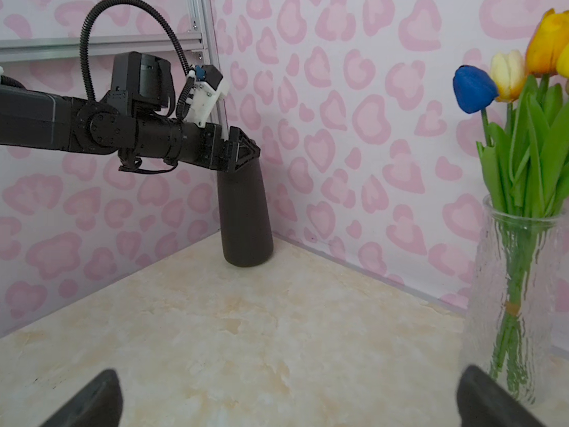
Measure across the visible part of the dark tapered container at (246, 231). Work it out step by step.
Actual size ≈ 8.6 cm
Edges: (220, 217), (267, 209)
Size in pixels = √((267 - 220)² + (217 - 209)²) = 48 px
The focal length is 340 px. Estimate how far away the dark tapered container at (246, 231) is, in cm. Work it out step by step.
Distance = focal length × actual size / size in pixels = 340 × 8.6 / 48 = 60.9 cm
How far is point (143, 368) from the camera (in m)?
0.450
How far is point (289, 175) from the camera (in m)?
0.714
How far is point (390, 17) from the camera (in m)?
0.482
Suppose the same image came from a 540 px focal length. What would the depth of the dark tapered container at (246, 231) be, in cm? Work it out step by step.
Distance = focal length × actual size / size in pixels = 540 × 8.6 / 48 = 96.8 cm
